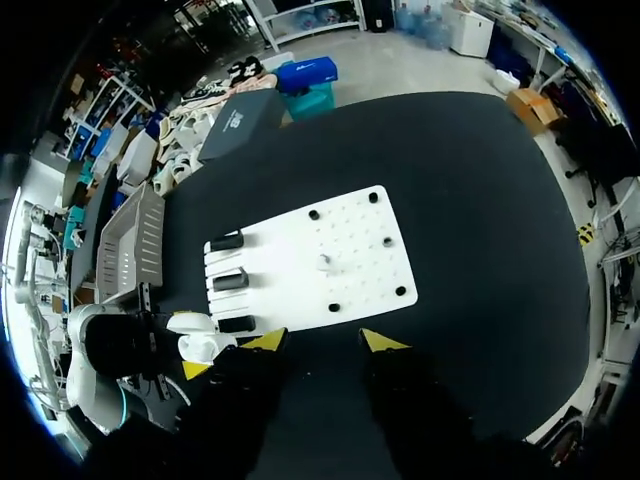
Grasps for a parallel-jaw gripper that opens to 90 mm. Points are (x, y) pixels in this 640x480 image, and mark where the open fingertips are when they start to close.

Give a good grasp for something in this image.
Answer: [[232, 231], [233, 256]]

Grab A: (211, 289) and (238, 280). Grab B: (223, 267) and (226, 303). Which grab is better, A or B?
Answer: B

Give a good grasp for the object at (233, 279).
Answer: [[235, 268], [239, 296]]

